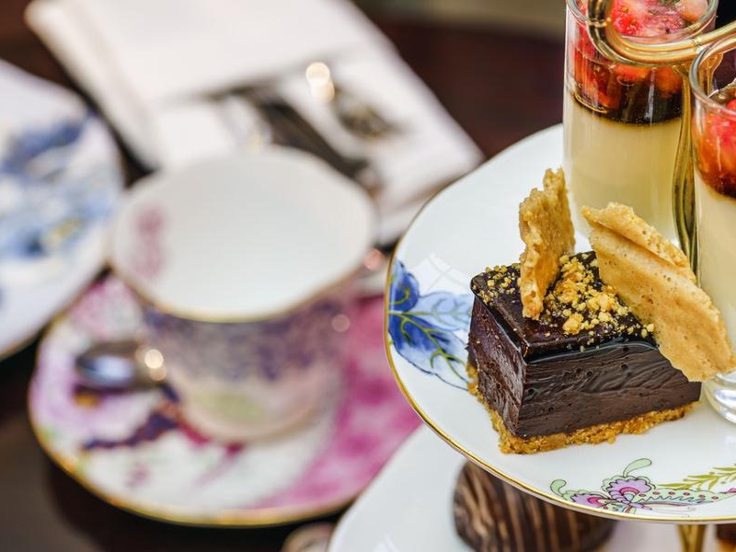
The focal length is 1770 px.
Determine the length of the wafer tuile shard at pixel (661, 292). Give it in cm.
4.9
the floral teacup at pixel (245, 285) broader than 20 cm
nope
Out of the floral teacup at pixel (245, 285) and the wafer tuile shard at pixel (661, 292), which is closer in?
wafer tuile shard
